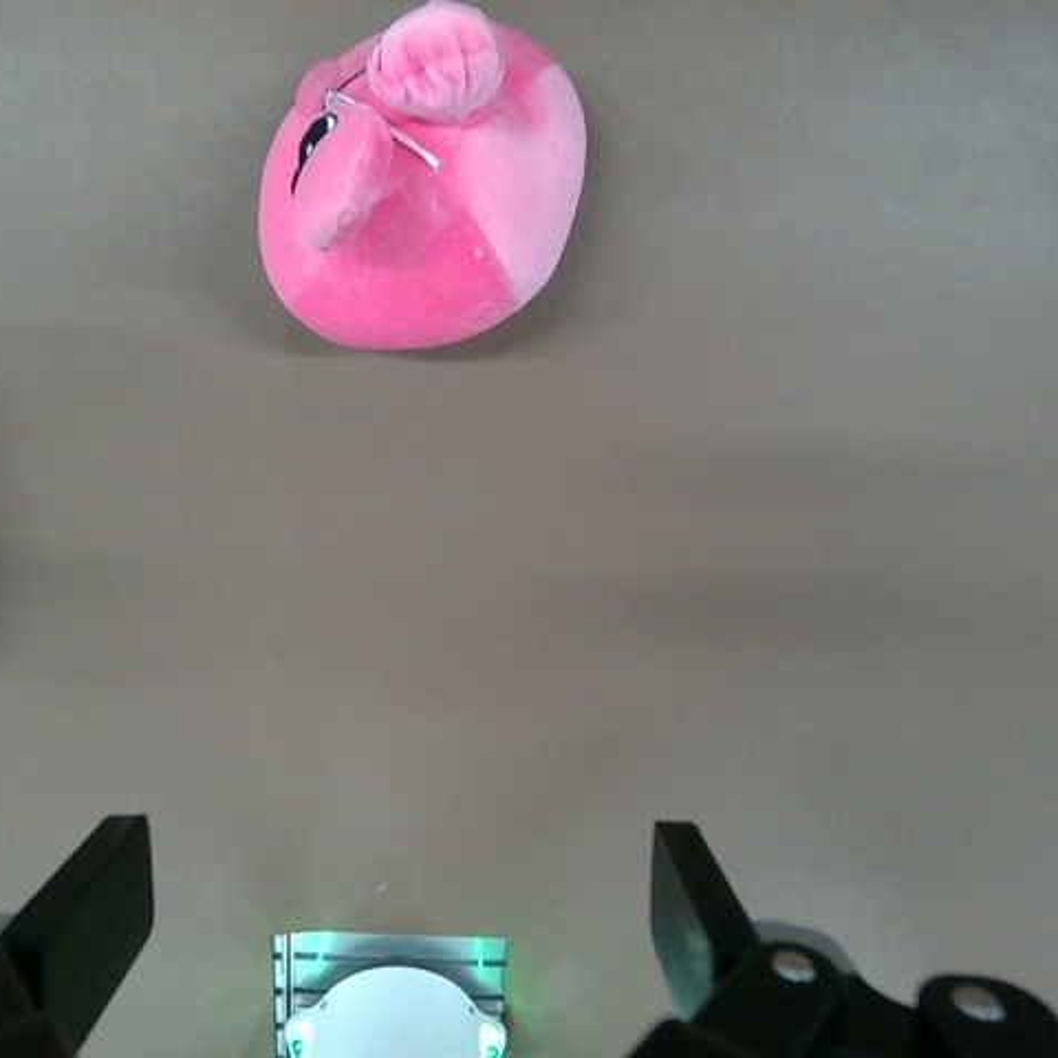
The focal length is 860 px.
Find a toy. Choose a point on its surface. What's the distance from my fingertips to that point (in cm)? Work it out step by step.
Where the fingertips would meet: at (410, 843), depth ≈ 16.4 cm
Toy: at (424, 166), depth ≈ 37.5 cm
Forward = object depth - fingertip depth = 37.5 - 16.4 = 21.1 cm
Right of the fingertips ≈ -0.8 cm
Down from the fingertips ≈ -22.1 cm
Total distance = √(forward² + right² + down²) = √(21.1² + (-0.8)² + (-22.1)²) = 30.6 cm
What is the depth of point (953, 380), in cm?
56.1
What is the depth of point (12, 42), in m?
0.484
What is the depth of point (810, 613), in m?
0.613
